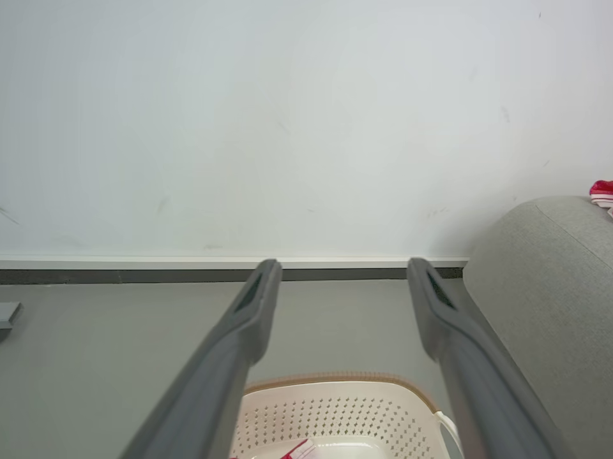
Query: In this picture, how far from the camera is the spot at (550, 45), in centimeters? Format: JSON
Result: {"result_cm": 50.2}
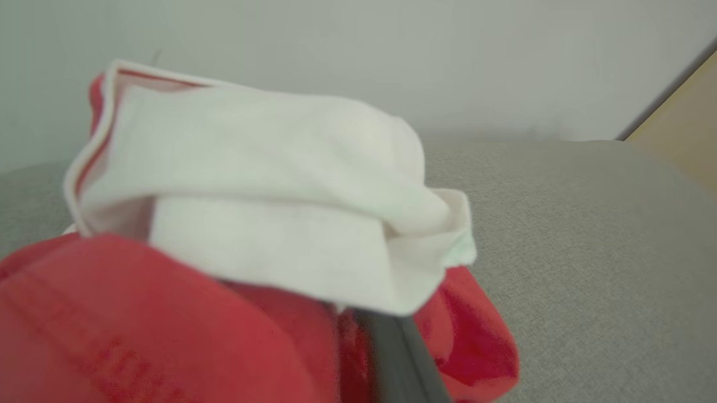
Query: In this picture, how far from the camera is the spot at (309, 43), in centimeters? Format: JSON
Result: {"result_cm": 30.3}
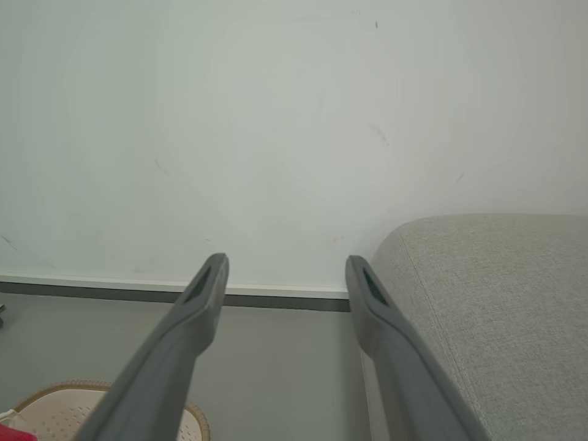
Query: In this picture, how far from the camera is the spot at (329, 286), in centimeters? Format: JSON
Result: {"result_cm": 70.7}
